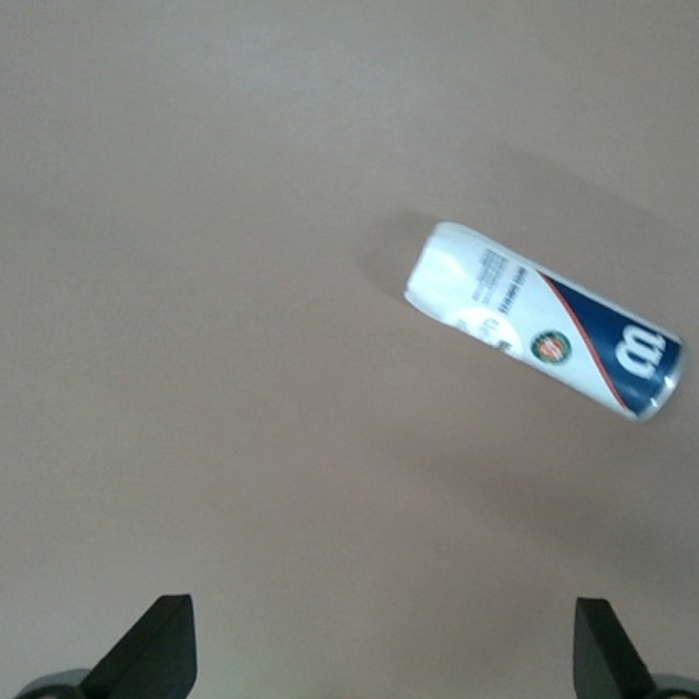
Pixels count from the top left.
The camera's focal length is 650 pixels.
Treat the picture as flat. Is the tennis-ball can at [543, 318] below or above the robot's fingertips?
above

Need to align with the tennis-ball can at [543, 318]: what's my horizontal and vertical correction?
right: 9.8cm, up: 8.8cm

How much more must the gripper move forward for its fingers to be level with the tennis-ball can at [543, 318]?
~32.3cm

